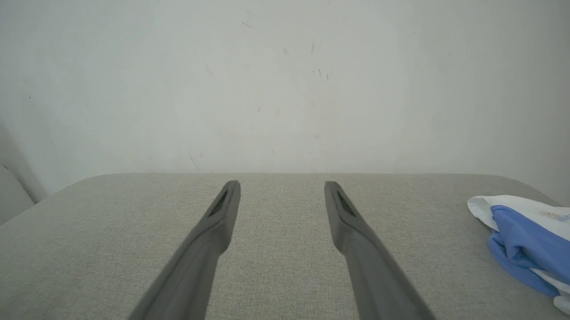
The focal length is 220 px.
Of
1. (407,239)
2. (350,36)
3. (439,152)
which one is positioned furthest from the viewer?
(439,152)

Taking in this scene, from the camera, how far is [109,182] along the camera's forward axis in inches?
20.36

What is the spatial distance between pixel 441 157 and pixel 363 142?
0.690 ft

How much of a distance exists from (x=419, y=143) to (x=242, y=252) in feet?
1.725

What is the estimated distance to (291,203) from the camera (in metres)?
0.370

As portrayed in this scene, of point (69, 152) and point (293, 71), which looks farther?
point (69, 152)

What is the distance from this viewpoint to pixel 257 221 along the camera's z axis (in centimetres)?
33.4

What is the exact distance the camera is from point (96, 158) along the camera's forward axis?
756 mm

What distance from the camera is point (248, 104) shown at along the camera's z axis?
1.925ft

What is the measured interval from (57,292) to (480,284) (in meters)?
0.477

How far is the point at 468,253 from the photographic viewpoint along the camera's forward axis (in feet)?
0.846

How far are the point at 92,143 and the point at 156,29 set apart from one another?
46.9 centimetres

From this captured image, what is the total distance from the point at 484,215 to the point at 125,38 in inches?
32.90

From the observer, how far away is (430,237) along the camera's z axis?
284mm

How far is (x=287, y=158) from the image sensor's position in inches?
25.44

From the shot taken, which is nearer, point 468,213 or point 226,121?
point 468,213

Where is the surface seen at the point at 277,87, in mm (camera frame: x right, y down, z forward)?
(-14, -182, 555)

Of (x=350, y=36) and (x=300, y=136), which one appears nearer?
(x=350, y=36)

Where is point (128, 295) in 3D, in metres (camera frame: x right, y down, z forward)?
(-0.170, 0.150, 0.235)

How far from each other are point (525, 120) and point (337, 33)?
1.650 feet

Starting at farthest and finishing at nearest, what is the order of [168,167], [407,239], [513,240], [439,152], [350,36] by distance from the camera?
[168,167]
[439,152]
[350,36]
[407,239]
[513,240]

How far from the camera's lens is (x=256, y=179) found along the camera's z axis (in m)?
0.459

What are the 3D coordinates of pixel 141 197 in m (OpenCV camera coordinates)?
(-0.276, 0.074, 0.426)
